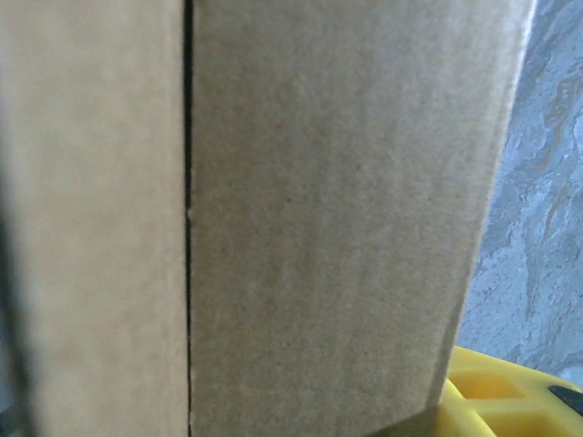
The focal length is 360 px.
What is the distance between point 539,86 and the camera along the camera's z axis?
19.6cm

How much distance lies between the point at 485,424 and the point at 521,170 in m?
0.185

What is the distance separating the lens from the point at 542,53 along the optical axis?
0.195m

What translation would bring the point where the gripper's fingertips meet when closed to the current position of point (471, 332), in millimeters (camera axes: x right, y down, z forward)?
(101, 32, 115)

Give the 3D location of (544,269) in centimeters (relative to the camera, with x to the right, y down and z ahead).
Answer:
(14.2, 2.9, 20.3)

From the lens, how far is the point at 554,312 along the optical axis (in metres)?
0.204

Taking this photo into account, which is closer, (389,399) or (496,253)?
(389,399)

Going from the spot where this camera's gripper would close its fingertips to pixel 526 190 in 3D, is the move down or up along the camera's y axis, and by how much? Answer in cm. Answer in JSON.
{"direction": "up", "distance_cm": 5.1}

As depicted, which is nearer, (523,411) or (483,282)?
(523,411)

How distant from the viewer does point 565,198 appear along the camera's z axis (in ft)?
0.655

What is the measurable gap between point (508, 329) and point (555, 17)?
176mm

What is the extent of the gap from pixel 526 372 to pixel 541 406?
0.036 feet

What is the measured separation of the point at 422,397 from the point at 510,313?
0.594 feet

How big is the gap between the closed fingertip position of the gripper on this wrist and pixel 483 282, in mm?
155

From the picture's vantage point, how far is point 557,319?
8.05 inches

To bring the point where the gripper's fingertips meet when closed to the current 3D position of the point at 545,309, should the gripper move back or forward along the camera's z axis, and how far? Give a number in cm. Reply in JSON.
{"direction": "forward", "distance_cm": 11.2}

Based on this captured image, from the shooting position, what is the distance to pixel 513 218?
20.2cm

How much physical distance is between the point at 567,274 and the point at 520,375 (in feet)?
0.583

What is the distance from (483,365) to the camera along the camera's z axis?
0.070 metres

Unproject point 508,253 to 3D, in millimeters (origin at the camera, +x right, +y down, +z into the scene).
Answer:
(122, 20, 203)

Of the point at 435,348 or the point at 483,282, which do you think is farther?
the point at 483,282

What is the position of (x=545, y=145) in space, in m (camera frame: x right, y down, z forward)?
(0.140, -0.041, 0.198)

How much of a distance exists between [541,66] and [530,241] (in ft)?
0.320

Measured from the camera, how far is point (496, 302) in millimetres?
206

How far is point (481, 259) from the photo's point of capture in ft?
0.670
